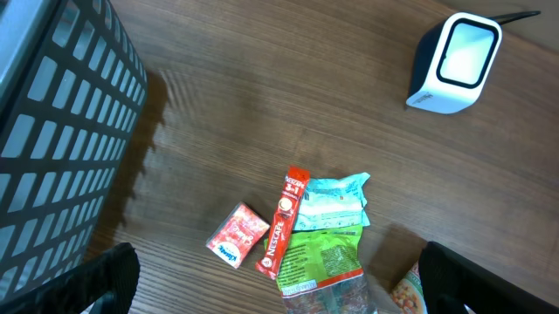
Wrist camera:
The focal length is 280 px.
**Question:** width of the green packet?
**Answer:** 76 millimeters, roughly.

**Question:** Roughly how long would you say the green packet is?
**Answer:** I'd put the green packet at 109 millimeters.

